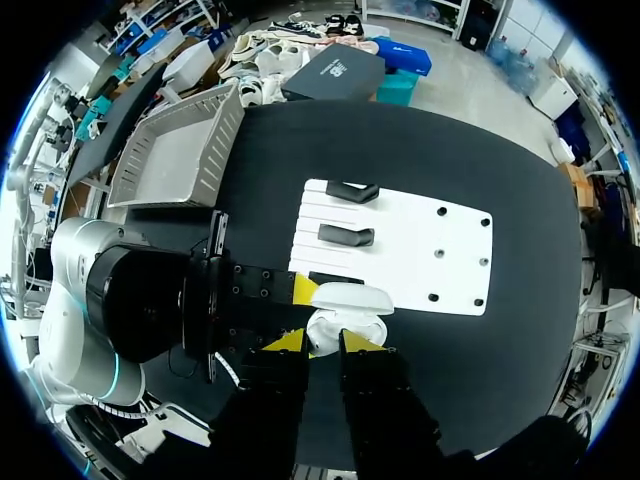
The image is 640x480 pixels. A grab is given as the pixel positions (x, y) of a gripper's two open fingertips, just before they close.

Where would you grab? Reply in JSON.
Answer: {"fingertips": [[343, 254], [347, 222]]}

